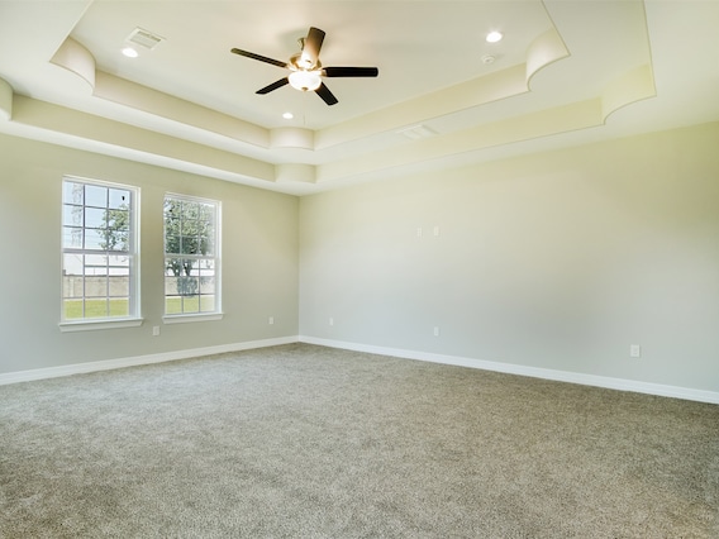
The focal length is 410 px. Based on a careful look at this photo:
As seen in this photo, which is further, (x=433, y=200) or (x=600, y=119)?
(x=433, y=200)

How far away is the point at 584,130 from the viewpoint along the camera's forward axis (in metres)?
4.01

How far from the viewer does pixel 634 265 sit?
4094mm

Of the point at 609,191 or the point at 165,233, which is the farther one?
the point at 165,233

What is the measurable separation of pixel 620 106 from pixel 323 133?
10.8 feet

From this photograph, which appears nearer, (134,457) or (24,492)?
(24,492)

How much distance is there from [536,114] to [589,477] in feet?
11.2

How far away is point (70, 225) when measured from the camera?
4.76m

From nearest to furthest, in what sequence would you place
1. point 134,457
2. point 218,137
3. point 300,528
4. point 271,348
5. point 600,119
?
point 300,528 → point 134,457 → point 600,119 → point 218,137 → point 271,348

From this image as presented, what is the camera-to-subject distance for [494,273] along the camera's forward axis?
5.02 metres

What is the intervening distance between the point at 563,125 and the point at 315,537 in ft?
13.5

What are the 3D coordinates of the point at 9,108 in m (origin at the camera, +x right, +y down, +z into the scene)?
(-3.17, -1.46, 3.70)

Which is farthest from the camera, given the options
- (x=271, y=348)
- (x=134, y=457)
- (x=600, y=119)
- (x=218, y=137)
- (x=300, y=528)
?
(x=271, y=348)

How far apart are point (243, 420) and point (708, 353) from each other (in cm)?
421

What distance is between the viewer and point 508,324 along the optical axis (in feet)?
16.1

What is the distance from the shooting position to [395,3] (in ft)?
9.24

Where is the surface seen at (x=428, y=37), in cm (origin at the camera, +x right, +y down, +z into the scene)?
(55, -184, 321)

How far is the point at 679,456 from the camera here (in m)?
2.58

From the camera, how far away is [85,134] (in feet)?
14.1

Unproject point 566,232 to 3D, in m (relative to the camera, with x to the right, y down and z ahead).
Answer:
(2.31, -0.42, 4.50)

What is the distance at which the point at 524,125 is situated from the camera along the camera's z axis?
4.28 metres

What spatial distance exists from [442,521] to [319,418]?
1.55 m

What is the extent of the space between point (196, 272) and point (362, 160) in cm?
290
